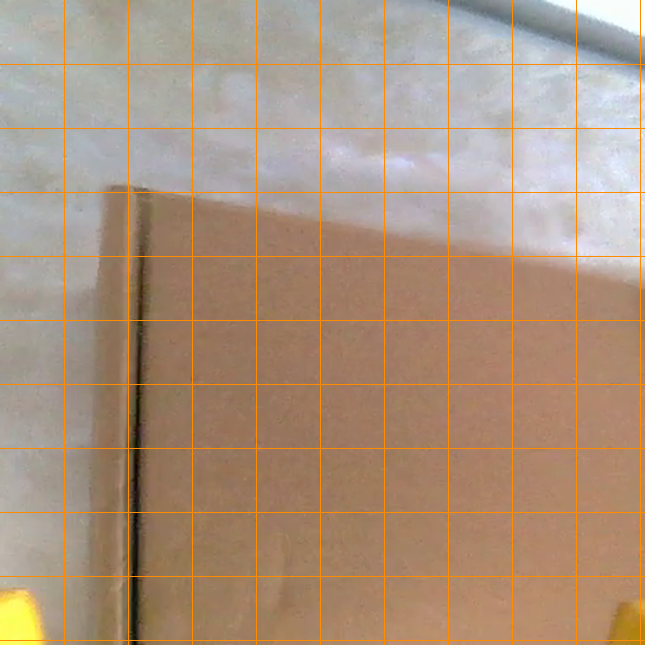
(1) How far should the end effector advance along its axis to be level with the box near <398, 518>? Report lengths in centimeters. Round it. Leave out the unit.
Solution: 4
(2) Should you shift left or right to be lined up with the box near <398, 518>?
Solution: right
